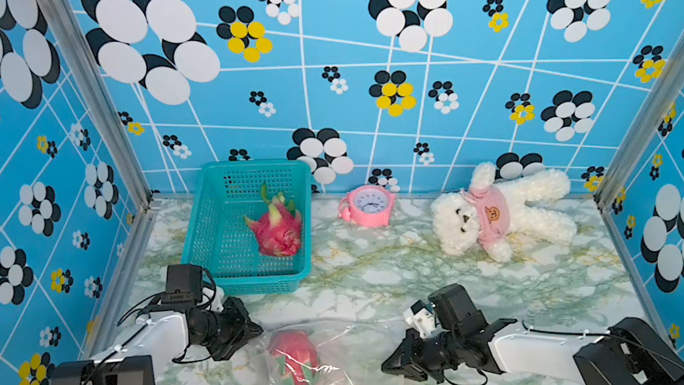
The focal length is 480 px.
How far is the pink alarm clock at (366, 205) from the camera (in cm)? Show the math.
Actual size: about 13.8 cm
Edges: (338, 205), (395, 205)
Apparent size = 395 - 338 = 57 px
Distance = focal length * actual size / apparent size = 480 * 13.8 / 57 = 116.2 cm
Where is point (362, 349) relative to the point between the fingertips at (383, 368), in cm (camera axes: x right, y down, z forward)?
-3.7, -2.3, 5.9
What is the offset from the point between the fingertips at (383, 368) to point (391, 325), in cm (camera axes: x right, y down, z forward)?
2.4, -6.8, 8.3
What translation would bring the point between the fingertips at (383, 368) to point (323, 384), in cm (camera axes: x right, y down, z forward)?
-11.3, 2.9, 0.4
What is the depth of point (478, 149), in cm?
117.2
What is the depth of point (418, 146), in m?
1.16
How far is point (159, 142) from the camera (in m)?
1.14
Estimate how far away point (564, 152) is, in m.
1.16
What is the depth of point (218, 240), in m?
1.13
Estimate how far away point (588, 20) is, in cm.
92.0
